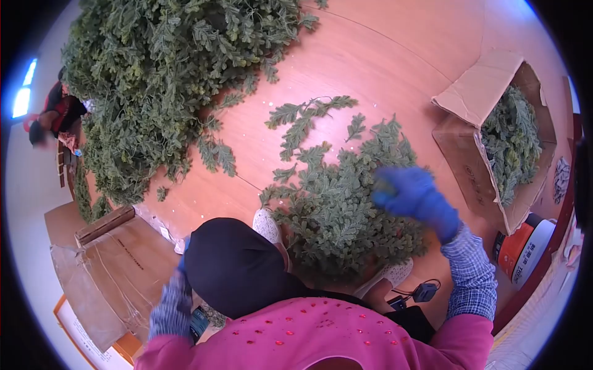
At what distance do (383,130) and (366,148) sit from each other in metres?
0.08

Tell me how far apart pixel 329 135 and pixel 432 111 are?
0.32 metres

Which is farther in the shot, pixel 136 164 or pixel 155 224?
pixel 155 224

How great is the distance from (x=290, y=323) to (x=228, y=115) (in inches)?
22.29

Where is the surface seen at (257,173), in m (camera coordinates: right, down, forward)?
(-0.121, -0.037, 0.562)

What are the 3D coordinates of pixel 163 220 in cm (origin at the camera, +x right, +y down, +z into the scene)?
(-65.2, 17.0, 74.3)

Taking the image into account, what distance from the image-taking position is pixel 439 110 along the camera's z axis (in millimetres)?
405

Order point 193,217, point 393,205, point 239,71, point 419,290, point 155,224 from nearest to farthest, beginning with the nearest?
point 393,205 → point 239,71 → point 419,290 → point 193,217 → point 155,224

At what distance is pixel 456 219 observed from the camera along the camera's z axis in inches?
8.44

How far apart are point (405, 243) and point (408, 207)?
0.27 metres

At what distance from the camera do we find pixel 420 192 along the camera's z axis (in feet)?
0.80

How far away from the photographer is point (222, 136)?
56.2 centimetres

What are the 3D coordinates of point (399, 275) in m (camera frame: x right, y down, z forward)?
(0.328, 0.293, 0.508)

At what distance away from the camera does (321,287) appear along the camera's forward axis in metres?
0.58

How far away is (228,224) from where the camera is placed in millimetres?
236

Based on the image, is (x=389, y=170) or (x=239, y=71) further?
(x=239, y=71)

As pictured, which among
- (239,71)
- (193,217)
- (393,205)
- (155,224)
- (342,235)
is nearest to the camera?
(393,205)

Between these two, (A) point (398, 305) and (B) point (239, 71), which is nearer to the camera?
(B) point (239, 71)

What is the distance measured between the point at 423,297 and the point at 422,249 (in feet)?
0.74

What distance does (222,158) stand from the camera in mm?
563

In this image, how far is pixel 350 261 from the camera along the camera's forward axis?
1.564ft

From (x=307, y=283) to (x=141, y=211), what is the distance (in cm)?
95.9

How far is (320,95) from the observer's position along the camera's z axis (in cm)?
47.3
